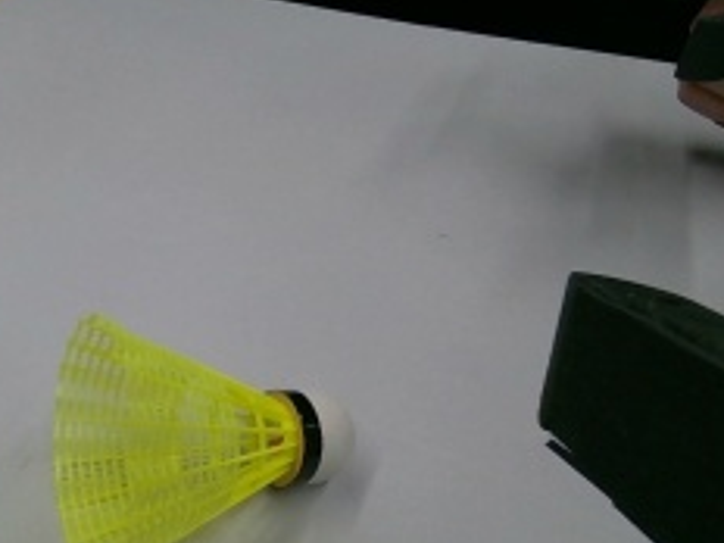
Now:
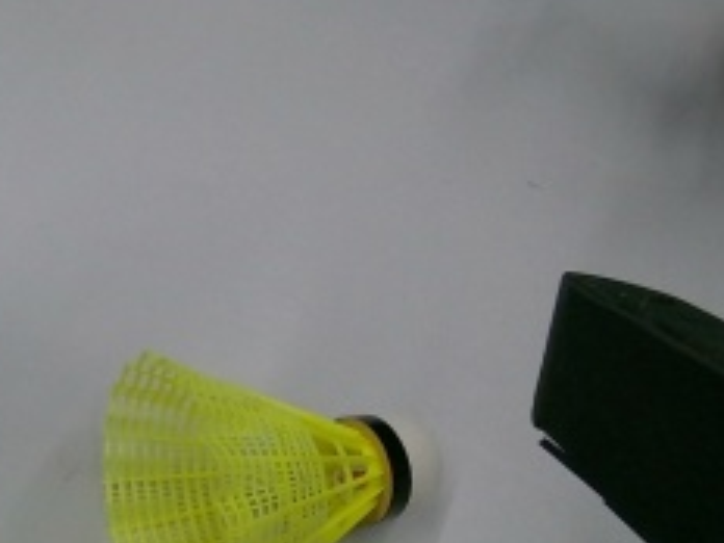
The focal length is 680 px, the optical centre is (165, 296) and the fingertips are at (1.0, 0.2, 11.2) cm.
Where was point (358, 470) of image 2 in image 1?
[275, 440]
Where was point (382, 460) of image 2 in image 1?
[297, 432]
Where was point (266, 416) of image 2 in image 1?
[197, 379]
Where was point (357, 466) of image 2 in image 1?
[274, 436]
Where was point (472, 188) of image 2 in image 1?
[389, 241]
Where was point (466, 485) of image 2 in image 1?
[388, 465]
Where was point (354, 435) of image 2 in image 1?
[276, 406]
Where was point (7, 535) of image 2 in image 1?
out of view
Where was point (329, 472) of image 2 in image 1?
[249, 438]
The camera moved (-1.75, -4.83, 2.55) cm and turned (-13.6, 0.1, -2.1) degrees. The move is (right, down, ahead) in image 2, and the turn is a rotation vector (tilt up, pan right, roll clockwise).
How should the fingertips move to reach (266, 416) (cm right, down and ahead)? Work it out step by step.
In image 1: (197, 379)
Lens distortion: small
Without the rotation = (197, 379) rotated by (13.6, -0.1, 2.1) degrees = (196, 218)
Shift in y = 218 − 416 = -198 px
Pixels from centre = 218 − 296 = -78 px
Depth = (focal length × move down − pixels from centre × move ahead) / shift = (680 × (-4.83) − (-78) × 2.55) / (-198) = (-3284.4 − (-198.9)) / (-198) = -3085.5 / (-198) = 15.6 cm
Right of the camera = (x − centre x) × depth / focal length = (266 − 165) × 15.6 / 680 = 2.3 cm
Down from the camera = (y − centre y) × depth / focal length = (416 − 296) × 15.6 / 680 = 2.8 cm
Offset = (right, down, depth) − fingertips = (2.3, 2.8, 15.6) − (1.0, 0.2, 11.2) = (1.3, 2.6, 4.4) cm
Between the fingers? no
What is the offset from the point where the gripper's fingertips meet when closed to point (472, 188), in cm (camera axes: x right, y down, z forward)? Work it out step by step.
In image 1: (389, 241)
Lens distortion: small
Without the rotation = (389, 241) rotated by (13.6, -0.1, 2.1) degrees = (403, 81)
Shift in y = 81 − 188 = -107 px
Pixels from centre = 81 − 296 = -215 px
Depth = (focal length × move down − pixels from centre × move ahead) / shift = (680 × (-4.83) − (-215) × 2.55) / (-107) = (-3284.4 − (-548.25)) / (-107) = -2736.15 / (-107) = 25.6 cm
Right of the camera = (x − centre x) × depth / focal length = (472 − 165) × 25.6 / 680 = 11.6 cm
Down from the camera = (y − centre y) × depth / focal length = (188 − 296) × 25.6 / 680 = -4.1 cm
Offset = (right, down, depth) − fingertips = (11.6, -4.1, 25.6) − (1.0, 0.2, 11.2) = (10.6, -4.3, 14.4) cm
Between the fingers? no
